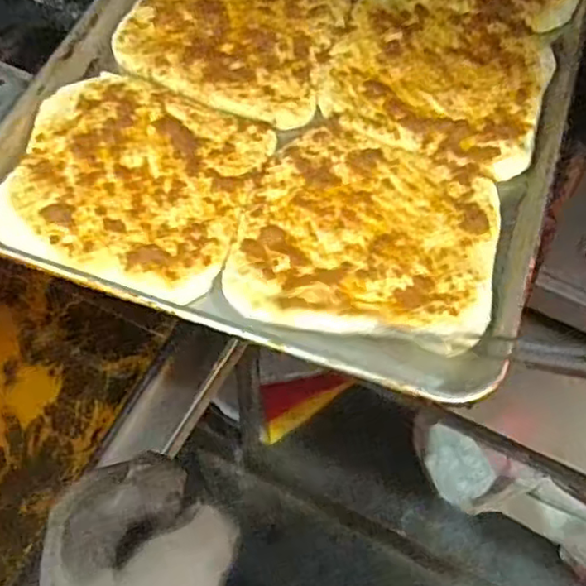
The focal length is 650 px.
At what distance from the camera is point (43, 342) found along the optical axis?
2.176ft

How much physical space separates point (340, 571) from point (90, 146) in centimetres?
102.8

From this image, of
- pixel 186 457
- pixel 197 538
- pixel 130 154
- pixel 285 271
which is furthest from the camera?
pixel 186 457

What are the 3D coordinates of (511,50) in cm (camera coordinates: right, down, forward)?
(19.2, -21.1, 59.9)

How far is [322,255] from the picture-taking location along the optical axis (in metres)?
0.481

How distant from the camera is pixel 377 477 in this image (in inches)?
46.87

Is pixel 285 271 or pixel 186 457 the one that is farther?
pixel 186 457

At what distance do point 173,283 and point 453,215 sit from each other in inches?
8.54

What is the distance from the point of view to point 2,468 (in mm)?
600

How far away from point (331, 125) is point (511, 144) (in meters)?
0.143

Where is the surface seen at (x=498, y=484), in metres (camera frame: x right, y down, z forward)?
(0.331, 0.310, 1.027)

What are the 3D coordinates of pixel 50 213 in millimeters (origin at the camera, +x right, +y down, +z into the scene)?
(-177, -56, 488)

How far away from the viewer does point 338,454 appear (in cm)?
119.7

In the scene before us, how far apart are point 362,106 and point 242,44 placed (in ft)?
0.408

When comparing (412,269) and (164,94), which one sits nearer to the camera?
(412,269)

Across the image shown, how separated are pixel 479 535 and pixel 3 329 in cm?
84.3

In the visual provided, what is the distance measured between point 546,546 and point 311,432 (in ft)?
1.485

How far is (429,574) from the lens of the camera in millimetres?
1276

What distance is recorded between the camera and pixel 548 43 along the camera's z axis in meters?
0.607

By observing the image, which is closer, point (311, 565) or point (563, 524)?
point (563, 524)

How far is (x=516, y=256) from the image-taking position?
1.572ft

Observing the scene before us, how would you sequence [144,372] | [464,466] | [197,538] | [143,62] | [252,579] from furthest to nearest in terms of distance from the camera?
[252,579] → [464,466] → [144,372] → [143,62] → [197,538]

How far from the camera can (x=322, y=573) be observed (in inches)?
49.44
